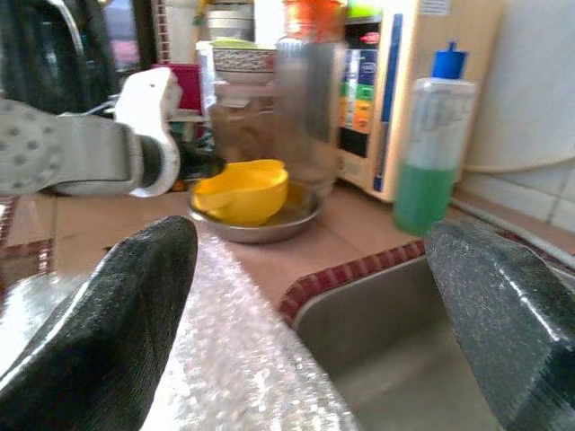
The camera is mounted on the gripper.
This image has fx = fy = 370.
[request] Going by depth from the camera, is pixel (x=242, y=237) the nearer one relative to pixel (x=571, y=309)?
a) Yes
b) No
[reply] b) No
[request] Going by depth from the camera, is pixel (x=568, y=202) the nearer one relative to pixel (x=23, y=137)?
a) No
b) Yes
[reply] a) No
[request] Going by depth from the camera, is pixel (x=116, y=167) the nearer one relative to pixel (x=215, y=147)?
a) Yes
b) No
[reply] a) Yes
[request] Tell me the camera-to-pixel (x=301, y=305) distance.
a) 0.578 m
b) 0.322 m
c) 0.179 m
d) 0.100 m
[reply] b) 0.322 m
